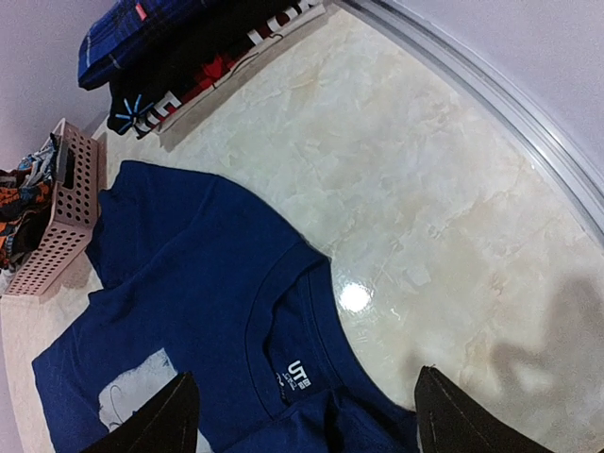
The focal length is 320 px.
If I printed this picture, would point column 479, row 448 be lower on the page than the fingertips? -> yes
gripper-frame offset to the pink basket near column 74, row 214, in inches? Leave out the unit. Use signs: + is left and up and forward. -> (+12.4, -2.1, +10.9)
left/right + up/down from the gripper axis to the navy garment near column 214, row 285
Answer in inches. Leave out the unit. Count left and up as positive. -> (+3.2, -3.1)
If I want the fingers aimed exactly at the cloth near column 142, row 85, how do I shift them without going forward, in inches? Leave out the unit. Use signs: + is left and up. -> (+6.8, +4.0)
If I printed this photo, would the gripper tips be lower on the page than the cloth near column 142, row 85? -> yes
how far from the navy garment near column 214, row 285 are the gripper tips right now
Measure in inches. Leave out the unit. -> 8.0
